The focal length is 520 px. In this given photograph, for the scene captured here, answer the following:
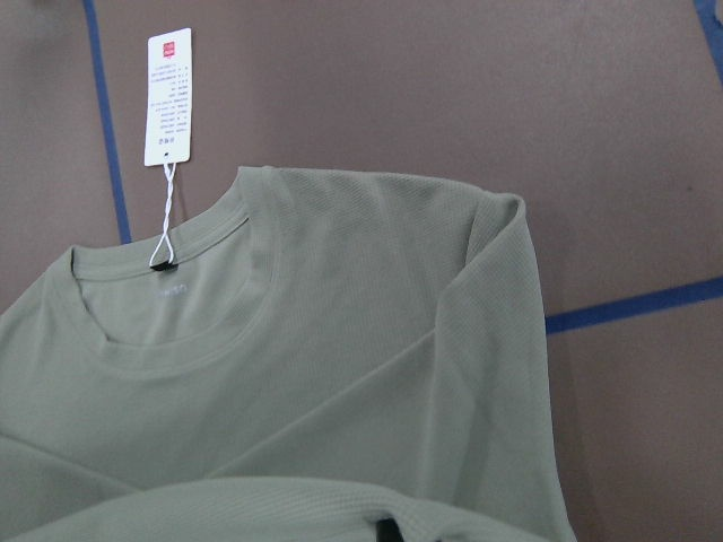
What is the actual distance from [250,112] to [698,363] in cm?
31.2

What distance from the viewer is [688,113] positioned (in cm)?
27.4

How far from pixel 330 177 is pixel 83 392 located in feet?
0.819

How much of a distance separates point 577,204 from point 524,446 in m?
0.136

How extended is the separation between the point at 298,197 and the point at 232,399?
0.466 feet

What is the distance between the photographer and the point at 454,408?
11.79 inches

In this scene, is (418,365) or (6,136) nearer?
(418,365)

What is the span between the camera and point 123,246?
0.393 meters

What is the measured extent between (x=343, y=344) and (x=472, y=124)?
15.5 cm

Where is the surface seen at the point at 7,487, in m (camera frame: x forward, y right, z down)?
(0.408, -0.280, 0.172)

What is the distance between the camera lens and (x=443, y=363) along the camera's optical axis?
30.0 cm

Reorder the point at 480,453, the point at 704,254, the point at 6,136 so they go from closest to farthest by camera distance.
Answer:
the point at 704,254, the point at 480,453, the point at 6,136

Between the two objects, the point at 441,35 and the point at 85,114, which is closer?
the point at 441,35

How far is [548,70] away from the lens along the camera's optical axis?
0.984 feet

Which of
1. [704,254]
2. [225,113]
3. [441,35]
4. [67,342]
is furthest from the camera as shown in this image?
[67,342]

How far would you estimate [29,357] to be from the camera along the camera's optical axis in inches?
16.34

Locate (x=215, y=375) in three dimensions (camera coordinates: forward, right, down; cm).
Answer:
(35.6, -10.1, 7.2)

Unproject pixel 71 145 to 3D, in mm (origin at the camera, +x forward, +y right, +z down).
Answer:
(419, -234, -100)

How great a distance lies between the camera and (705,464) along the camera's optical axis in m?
0.259

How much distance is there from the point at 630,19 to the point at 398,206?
164mm

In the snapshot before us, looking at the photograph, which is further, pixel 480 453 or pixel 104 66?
pixel 104 66

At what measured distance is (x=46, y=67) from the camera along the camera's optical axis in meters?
0.436

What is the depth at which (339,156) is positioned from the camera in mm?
341
